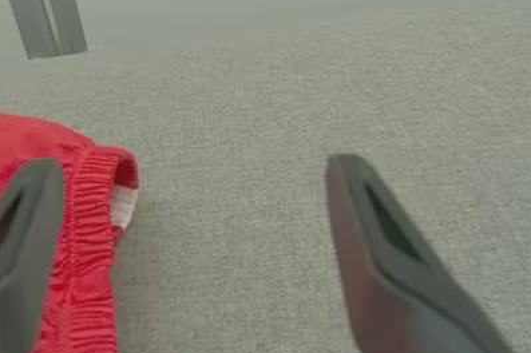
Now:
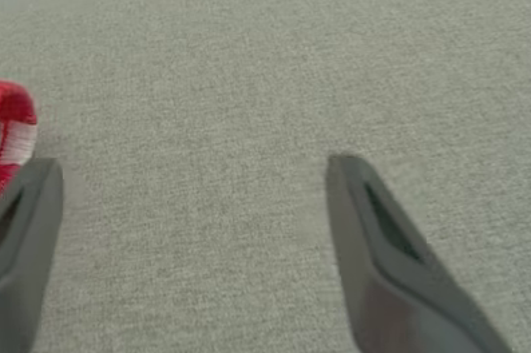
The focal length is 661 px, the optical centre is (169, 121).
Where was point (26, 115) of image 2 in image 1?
[129, 180]
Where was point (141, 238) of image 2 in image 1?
[238, 310]
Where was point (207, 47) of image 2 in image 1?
[294, 118]
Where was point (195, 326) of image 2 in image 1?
out of view
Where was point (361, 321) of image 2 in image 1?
on the gripper
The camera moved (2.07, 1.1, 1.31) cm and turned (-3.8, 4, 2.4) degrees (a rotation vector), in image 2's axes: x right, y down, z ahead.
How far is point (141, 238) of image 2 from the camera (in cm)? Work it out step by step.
Same point in image 1: (238, 310)
Lens distortion: small
Without the rotation = (238, 310) rotated by (3.8, -4, -2.4) degrees = (198, 261)
Parallax in x = 198 - 141 = 57 px
Pixels from centre = 198 - 169 = 29 px
Depth = (focal length × move right - pixels from centre × move ahead) / parallax = (661 × 2.07 - 29 × 1.31) / 57 = (1368.27 - 37.99) / 57 = 1330.28 / 57 = 23.3 cm
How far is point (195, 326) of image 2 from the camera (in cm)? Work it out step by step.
Same point in image 1: out of view, so can't triangulate
Depth by eye ≈ 20.5 cm
